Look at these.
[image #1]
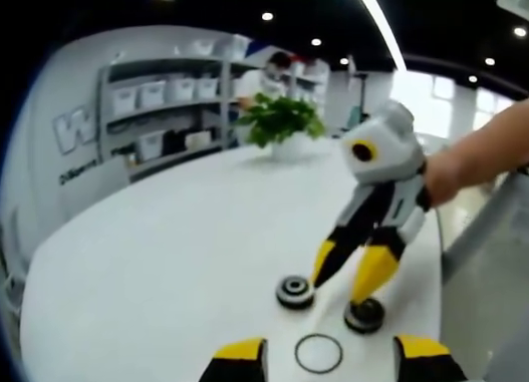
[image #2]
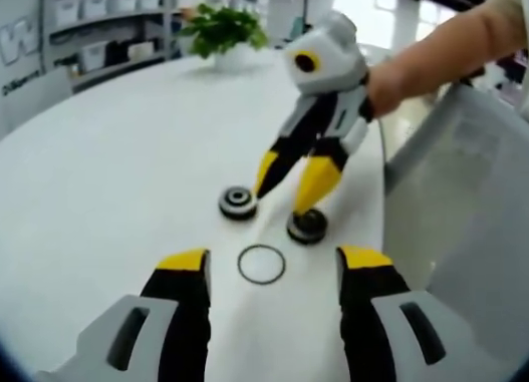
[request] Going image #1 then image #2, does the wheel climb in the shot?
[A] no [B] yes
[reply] B
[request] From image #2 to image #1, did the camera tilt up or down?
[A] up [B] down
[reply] A
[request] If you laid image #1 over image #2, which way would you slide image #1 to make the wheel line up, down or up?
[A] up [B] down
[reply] A
